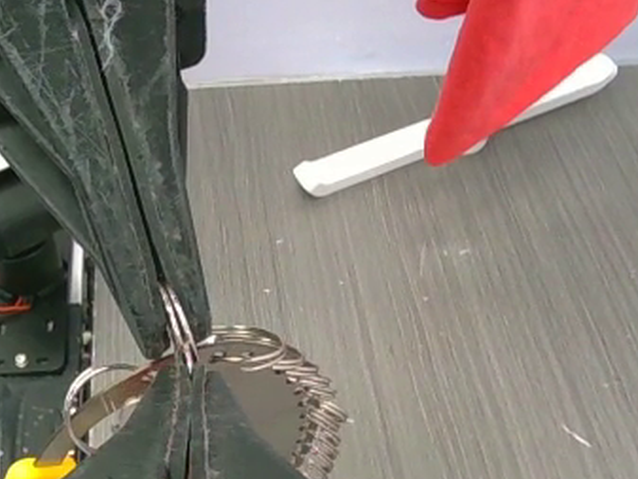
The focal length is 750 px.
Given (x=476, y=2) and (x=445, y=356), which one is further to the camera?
(x=445, y=356)

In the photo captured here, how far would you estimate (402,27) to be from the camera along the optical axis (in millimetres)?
868

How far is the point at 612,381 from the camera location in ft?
2.058

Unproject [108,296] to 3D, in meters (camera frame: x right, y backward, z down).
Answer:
(-0.183, -0.630, 0.049)

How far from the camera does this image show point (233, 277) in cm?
65.5

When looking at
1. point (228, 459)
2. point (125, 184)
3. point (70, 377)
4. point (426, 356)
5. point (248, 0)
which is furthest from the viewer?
point (248, 0)

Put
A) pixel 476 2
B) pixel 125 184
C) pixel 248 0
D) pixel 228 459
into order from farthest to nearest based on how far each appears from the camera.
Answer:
1. pixel 248 0
2. pixel 476 2
3. pixel 125 184
4. pixel 228 459

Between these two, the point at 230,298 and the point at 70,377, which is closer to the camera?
the point at 70,377

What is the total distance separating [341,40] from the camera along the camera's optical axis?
2.846 ft

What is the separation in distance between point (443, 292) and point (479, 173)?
15.4 centimetres

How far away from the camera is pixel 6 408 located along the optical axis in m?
0.548

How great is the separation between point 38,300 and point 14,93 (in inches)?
19.13

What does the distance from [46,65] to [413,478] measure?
0.485 metres

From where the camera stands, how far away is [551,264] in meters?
0.699

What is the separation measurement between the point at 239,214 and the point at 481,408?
0.900 feet

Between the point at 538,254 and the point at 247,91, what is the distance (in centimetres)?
34.2

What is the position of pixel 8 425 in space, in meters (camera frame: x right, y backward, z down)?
(-0.240, -0.541, 0.144)

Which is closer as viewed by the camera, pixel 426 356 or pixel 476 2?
pixel 476 2

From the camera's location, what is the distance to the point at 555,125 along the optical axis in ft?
2.683

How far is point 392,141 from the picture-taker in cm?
75.1

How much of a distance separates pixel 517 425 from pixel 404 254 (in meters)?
0.179

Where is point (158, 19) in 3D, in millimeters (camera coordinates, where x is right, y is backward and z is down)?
(-30, -140, -41)

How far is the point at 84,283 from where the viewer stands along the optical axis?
63.5cm
